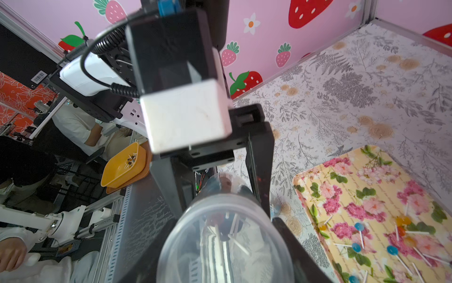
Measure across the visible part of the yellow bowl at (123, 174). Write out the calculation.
Real span ≈ 26.4 cm
Opposite edges: (100, 182), (145, 151)
Apparent span = sqrt((145 - 100)^2 + (182 - 151)^2) = 55 px
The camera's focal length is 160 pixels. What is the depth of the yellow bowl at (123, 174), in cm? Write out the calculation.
Depth = focal length * real span / apparent span = 160 * 26.4 / 55 = 76.8 cm
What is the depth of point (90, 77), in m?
0.248
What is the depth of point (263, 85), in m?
0.696
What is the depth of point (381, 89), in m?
0.450
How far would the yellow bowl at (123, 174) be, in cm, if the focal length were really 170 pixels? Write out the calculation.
Depth = focal length * real span / apparent span = 170 * 26.4 / 55 = 81.6 cm
